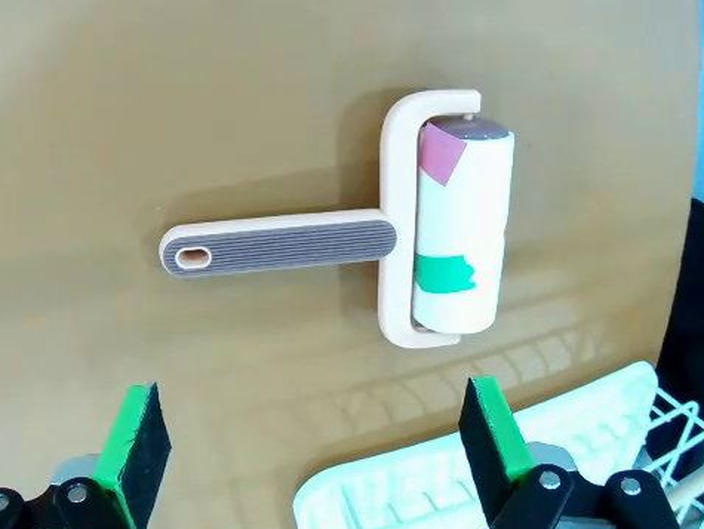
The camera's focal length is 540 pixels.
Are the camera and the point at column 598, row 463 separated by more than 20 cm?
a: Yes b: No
a
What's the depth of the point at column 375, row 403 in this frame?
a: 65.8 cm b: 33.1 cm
b
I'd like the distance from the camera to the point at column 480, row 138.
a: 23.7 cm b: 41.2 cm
a
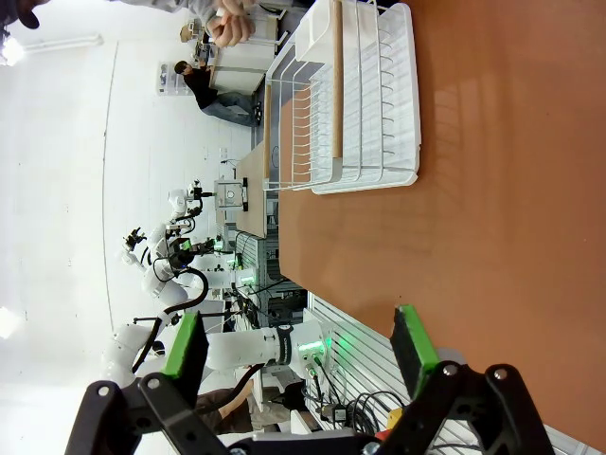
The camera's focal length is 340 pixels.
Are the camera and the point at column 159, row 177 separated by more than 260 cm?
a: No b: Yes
b
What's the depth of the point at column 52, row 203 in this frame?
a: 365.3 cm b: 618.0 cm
a
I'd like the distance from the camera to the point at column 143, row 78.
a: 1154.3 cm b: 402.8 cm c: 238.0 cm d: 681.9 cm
b
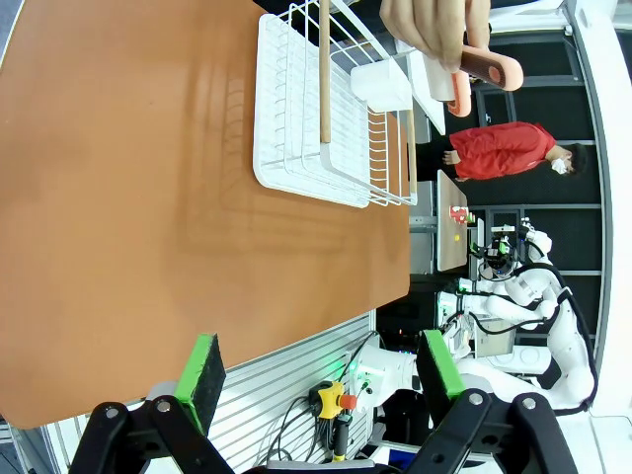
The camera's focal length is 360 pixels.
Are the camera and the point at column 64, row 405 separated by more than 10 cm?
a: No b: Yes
b
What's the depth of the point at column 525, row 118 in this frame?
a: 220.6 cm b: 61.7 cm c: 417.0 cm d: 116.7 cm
c
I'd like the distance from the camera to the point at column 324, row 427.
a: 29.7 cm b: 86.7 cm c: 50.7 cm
b
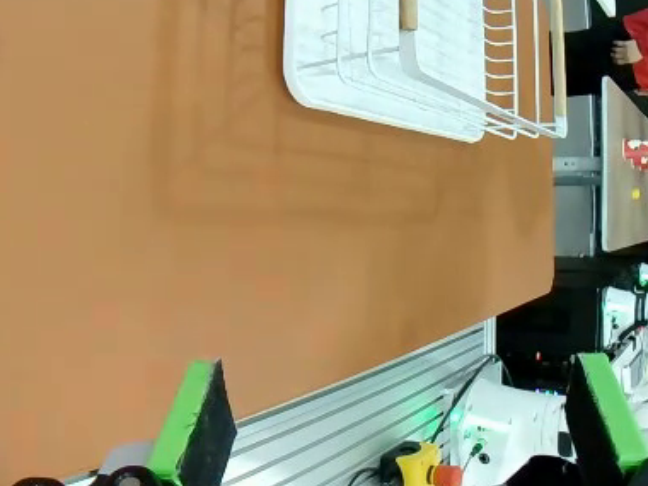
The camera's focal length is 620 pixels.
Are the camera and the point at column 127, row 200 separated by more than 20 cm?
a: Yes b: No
a
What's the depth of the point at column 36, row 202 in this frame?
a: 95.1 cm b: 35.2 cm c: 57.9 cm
b
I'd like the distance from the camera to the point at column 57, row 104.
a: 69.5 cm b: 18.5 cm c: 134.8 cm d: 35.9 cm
d
